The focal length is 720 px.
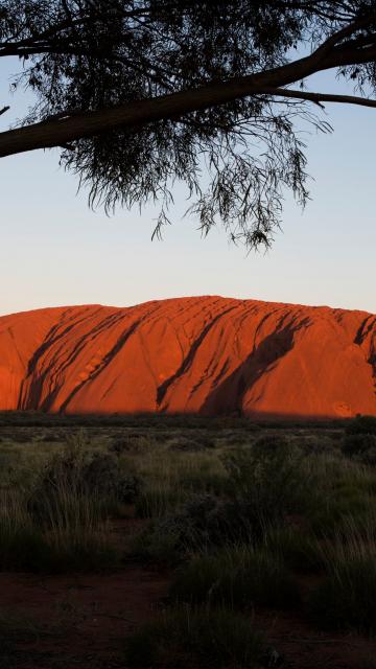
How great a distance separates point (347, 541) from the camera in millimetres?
5289

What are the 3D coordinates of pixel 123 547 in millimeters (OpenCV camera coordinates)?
(-559, 1848, 6305)

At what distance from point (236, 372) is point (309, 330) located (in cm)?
800

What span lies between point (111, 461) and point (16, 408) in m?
69.3

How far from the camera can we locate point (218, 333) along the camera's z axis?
74438mm

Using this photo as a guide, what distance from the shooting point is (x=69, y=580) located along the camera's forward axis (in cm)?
523

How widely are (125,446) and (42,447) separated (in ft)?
16.0

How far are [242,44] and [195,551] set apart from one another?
4.23 metres

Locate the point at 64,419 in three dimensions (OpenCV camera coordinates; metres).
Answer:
(-10.31, 7.09, 60.38)

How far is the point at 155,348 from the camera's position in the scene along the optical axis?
2928 inches

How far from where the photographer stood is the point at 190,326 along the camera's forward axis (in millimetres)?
77688

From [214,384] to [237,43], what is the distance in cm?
6273

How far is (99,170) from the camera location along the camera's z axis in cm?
622

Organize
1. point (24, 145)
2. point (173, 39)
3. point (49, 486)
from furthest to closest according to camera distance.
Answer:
point (49, 486), point (173, 39), point (24, 145)

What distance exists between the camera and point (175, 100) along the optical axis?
15.2 feet

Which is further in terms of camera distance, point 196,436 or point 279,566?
point 196,436

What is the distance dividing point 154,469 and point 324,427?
1723 inches

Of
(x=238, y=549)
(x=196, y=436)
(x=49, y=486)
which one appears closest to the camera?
(x=238, y=549)

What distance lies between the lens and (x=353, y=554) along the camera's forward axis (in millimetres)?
4484

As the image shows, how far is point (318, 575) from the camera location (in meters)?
5.16

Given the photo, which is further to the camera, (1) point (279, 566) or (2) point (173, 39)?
(2) point (173, 39)

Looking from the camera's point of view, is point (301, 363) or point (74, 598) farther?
point (301, 363)

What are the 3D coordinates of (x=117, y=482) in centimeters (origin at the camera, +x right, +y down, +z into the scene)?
(-86, 180, 883)
